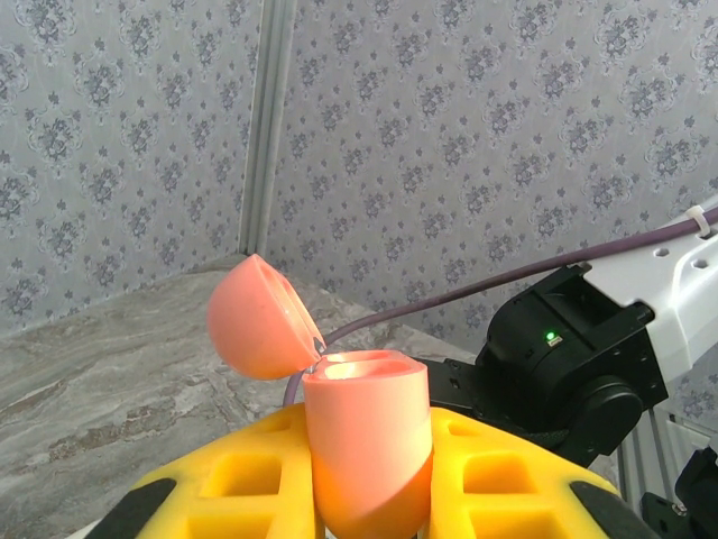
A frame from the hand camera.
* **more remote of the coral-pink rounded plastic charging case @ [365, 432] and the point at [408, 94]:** the point at [408, 94]
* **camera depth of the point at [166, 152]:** 67.1 cm
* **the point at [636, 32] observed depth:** 55.7 cm
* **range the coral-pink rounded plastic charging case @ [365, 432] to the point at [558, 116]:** 66.6 cm
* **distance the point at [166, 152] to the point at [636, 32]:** 67.1 cm
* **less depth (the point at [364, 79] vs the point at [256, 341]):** the point at [256, 341]
